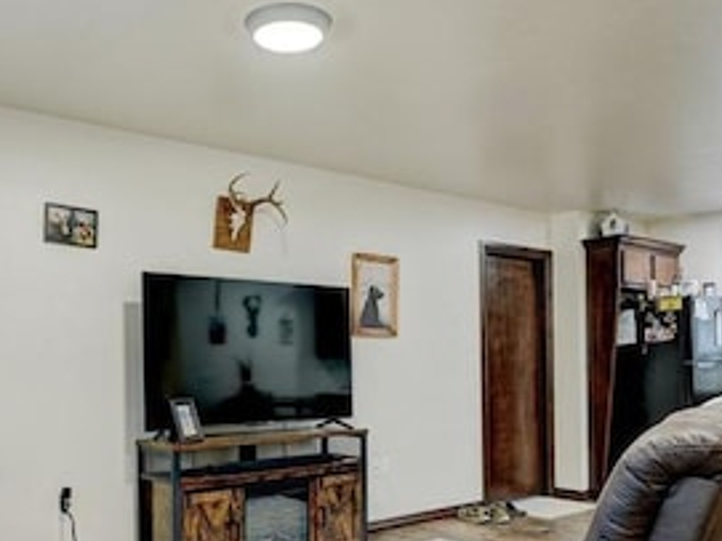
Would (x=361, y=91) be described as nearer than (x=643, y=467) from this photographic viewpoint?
No

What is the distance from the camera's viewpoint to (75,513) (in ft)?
13.0

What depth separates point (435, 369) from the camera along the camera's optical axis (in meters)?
5.91

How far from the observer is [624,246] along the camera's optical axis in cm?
664

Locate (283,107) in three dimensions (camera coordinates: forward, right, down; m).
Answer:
(4.07, -0.39, -0.79)

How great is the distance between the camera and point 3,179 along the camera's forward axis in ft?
12.9

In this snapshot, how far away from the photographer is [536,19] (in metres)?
3.15

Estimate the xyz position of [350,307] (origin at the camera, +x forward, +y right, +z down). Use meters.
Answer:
(5.27, -0.08, 0.26)

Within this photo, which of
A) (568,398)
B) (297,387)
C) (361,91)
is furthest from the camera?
(568,398)

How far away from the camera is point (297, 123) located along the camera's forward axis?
14.3 ft

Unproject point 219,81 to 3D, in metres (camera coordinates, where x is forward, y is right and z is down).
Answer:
(3.67, -0.64, -0.83)

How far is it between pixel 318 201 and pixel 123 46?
2.20 meters

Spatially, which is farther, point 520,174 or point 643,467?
point 520,174

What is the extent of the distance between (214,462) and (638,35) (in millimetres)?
3013

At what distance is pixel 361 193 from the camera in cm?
558

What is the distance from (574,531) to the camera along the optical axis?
536cm

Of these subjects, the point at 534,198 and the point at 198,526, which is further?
the point at 534,198

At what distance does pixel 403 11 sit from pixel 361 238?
8.54ft

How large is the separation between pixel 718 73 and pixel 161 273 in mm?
2880

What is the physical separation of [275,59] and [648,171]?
3.20 metres

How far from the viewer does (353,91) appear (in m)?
3.86

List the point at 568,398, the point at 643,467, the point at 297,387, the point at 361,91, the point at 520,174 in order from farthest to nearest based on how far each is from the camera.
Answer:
the point at 568,398
the point at 520,174
the point at 297,387
the point at 361,91
the point at 643,467

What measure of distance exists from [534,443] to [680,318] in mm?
1548
